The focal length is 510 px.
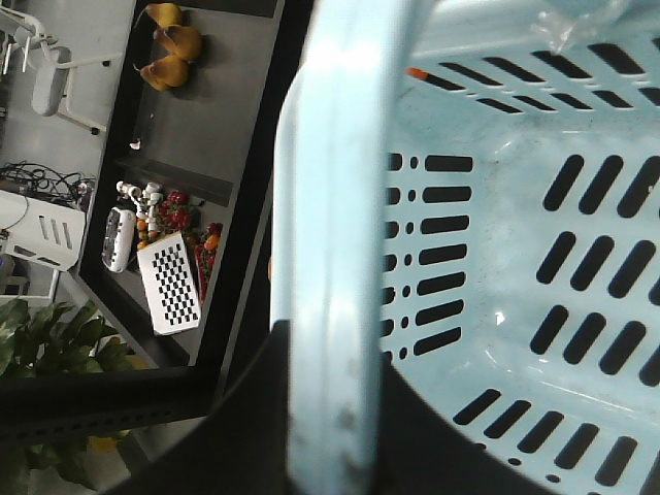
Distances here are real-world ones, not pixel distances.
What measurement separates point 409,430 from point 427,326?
21.2 cm

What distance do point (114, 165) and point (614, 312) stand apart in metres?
1.372

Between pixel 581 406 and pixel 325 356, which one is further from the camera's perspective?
pixel 581 406

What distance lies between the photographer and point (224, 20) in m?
1.143

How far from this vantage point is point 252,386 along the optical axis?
0.086 metres

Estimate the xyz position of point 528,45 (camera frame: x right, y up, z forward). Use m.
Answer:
(0.065, 0.056, 0.159)

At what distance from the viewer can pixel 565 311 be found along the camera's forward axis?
0.276 metres

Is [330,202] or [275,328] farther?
[275,328]

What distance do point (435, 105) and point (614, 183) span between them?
10.2 cm

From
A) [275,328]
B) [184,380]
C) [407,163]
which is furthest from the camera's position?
[184,380]

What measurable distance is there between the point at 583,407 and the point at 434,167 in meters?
0.144

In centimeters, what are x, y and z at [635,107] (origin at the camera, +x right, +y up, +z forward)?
(14.0, 5.3, 22.7)

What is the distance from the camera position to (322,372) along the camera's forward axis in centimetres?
8.0

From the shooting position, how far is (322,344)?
80mm

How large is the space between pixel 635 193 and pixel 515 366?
0.371 ft

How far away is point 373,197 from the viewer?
0.256ft

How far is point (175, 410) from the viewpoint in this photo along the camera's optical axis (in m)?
0.865

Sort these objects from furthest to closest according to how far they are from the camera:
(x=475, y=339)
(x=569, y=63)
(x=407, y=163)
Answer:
(x=475, y=339), (x=407, y=163), (x=569, y=63)

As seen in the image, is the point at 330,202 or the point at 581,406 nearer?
the point at 330,202

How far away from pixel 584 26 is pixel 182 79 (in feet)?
3.891

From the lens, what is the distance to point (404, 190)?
259 mm

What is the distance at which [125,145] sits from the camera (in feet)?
4.685

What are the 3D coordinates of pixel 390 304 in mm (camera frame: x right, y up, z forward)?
(37, -40, 261)
